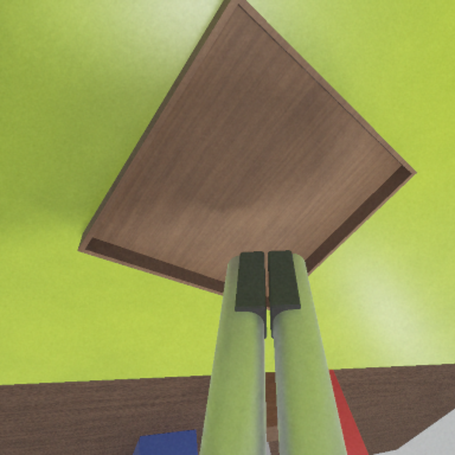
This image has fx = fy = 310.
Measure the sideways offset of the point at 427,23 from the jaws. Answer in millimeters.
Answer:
right 68 millimeters
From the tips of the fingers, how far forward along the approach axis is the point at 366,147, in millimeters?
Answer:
57 millimeters
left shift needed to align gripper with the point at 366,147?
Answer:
no
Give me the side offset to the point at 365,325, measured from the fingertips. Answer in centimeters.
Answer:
right 8.8 centimeters
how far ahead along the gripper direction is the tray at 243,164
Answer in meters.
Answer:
0.044 meters
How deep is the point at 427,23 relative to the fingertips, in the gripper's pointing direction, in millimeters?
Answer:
54 millimeters
